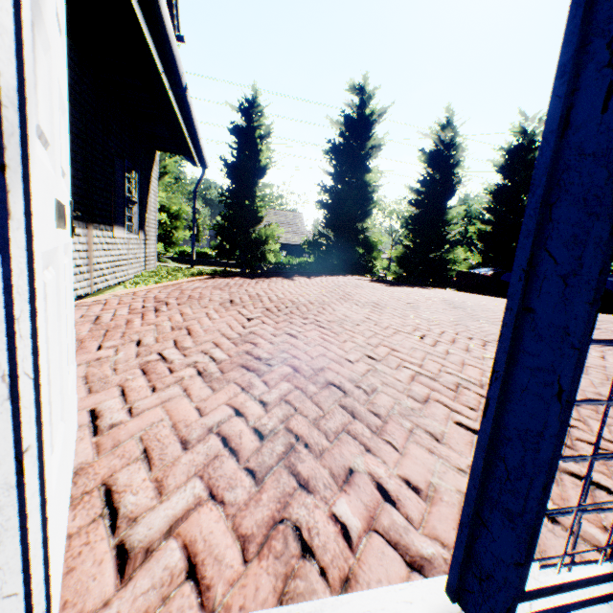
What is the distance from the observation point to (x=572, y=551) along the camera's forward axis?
46.0 inches

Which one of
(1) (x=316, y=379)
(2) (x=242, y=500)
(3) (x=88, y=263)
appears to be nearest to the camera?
(2) (x=242, y=500)

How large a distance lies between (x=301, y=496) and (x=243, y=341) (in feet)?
7.42

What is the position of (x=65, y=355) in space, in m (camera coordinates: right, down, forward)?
(-0.86, 0.18, 1.09)

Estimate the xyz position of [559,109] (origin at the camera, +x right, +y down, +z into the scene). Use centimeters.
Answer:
(59, -45, 71)

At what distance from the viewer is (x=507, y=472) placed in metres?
0.81

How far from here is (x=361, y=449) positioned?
5.95ft

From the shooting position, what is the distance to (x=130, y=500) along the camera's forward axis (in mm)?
1327

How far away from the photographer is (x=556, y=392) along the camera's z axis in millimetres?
729

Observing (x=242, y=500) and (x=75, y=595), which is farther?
(x=242, y=500)

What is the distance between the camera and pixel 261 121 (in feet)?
48.4

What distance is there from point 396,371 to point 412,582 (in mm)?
2159

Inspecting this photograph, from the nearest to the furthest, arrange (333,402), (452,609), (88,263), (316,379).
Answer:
(452,609)
(333,402)
(316,379)
(88,263)

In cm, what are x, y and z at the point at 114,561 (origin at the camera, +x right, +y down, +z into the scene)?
(-68, 90, 108)

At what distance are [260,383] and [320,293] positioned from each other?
491 cm

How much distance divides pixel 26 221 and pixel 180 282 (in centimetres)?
693

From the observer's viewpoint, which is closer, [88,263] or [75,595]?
[75,595]

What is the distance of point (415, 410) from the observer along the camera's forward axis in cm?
233

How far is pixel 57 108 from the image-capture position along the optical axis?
99cm

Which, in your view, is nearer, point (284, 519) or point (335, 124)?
point (284, 519)

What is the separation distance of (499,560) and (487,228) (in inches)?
955

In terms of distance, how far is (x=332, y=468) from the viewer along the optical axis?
163 cm

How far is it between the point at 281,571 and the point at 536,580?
2.70 ft
